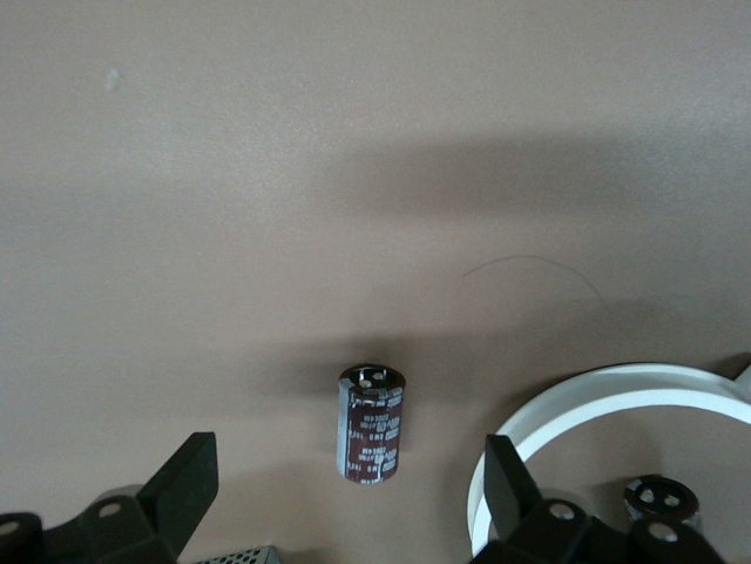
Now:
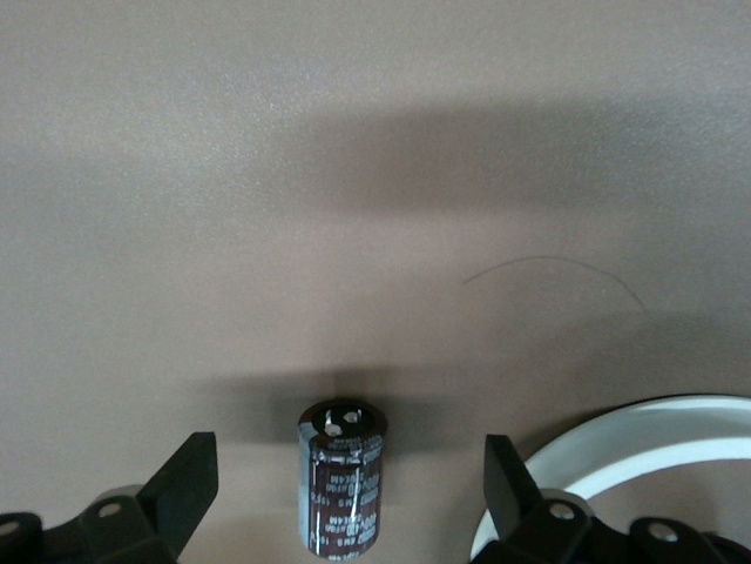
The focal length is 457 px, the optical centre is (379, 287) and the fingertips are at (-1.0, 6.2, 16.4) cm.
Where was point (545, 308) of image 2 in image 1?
[524, 295]
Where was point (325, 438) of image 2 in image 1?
[360, 388]
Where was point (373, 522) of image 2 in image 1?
[394, 455]
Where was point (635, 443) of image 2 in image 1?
[593, 396]
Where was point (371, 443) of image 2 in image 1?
[394, 392]
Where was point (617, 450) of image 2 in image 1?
[578, 401]
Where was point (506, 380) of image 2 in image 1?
[496, 350]
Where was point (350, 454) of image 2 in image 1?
[378, 399]
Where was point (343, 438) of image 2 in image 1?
[373, 388]
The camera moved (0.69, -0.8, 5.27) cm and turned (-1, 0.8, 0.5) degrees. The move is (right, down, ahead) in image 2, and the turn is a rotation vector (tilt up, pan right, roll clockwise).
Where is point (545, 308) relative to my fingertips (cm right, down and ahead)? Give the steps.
Same point in image 1: (524, 295)
Lens distortion: small
Corrected for the turn = (524, 295) rotated by (1, -0.8, -0.5) degrees = (517, 286)
Parallax in x = 517 − 545 = -28 px
Pixels from centre = 517 − 379 = 138 px
Depth = (focal length × move right − pixels from centre × move ahead) / parallax = (457 × 0.69 − 138 × 5.27) / (-28) = (315.33 − 727.26) / (-28) = -411.93 / (-28) = 14.7 cm
Right of the camera = (x − centre x) × depth / focal length = (545 − 379) × 14.7 / 457 = 5.3 cm
Down from the camera = (y − centre y) × depth / focal length = (308 − 287) × 14.7 / 457 = 0.7 cm
From the fingertips = (right, down, depth) − fingertips = (5.3, 0.7, 14.7) − (-1.0, 6.2, 16.4) = (6.3, -5.5, -1.7) cm
Is that point where the fingertips would close? no
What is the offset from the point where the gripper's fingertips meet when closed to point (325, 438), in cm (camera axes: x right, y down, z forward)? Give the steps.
Same point in image 1: (360, 388)
Lens distortion: small
Corrected for the turn = (360, 388) rotated by (1, -0.8, -0.5) degrees = (355, 380)
Parallax in y = 380 − 438 = -58 px
Pixels from centre = 380 − 287 = 93 px
Depth = (focal length × move down − pixels from centre × move ahead) / parallax = (457 × (-0.8) − 93 × 5.27) / (-58) = (-365.6 − 490.11) / (-58) = -855.71 / (-58) = 14.8 cm
Right of the camera = (x − centre x) × depth / focal length = (325 − 379) × 14.8 / 457 = -1.7 cm
Down from the camera = (y − centre y) × depth / focal length = (438 − 287) × 14.8 / 457 = 4.9 cm
From the fingertips = (right, down, depth) − fingertips = (-1.7, 4.9, 14.8) − (-1.0, 6.2, 16.4) = (-0.7, -1.3, -1.6) cm
Is that point where the fingertips would close? maybe
